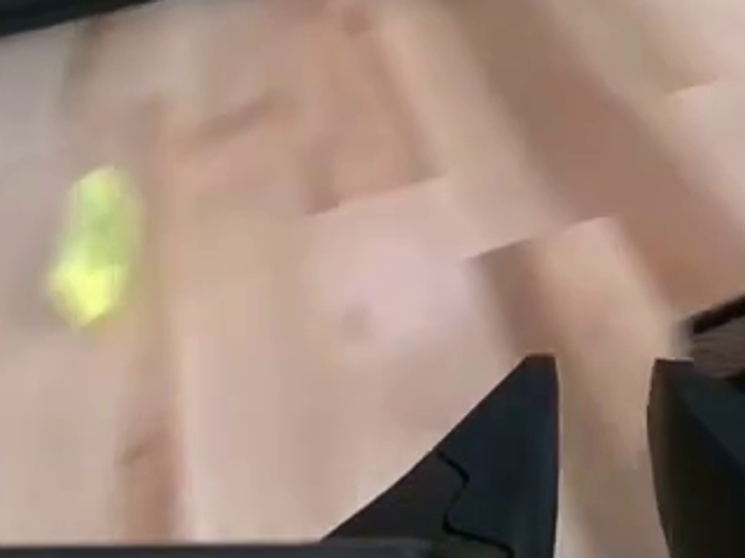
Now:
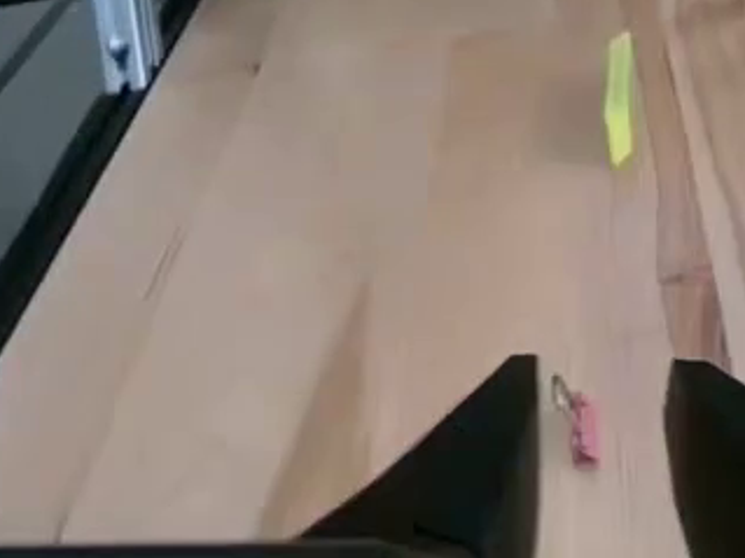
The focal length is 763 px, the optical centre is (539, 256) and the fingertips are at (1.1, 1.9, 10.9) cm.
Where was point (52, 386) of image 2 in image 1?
out of view
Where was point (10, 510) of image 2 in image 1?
out of view
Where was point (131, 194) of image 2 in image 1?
out of view
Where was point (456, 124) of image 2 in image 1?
out of view
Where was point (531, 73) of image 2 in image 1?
[17, 220]
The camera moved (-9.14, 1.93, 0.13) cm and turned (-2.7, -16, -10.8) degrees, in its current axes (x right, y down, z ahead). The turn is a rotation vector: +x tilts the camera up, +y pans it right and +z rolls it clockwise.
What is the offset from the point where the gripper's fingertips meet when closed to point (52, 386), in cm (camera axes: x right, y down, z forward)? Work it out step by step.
In image 1: out of view, so can't triangulate
Estimated depth ≈ 23.0 cm
Right of the camera = (x - centre x) * depth / focal length = (52 - 539) * 23.0 / 763 = -14.7 cm
Down from the camera = (y - centre y) * depth / focal length = (386 - 256) * 23.0 / 763 = 3.9 cm
From the fingertips = (right, down, depth) - fingertips = (-14.7, 3.9, 23.0) - (1.1, 1.9, 10.9) = (-15.8, 2.0, 12.1) cm
Between the fingers? no
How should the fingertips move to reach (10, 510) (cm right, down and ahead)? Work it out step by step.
In image 1: out of view, so can't triangulate
Estimated depth ≈ 20.3 cm
Right of the camera ≈ -14.3 cm
Down from the camera ≈ 6.8 cm
From the fingertips = (right, down, depth) - fingertips = (-14.3, 6.8, 20.3) - (1.1, 1.9, 10.9) = (-15.4, 4.9, 9.4) cm
Between the fingers? no
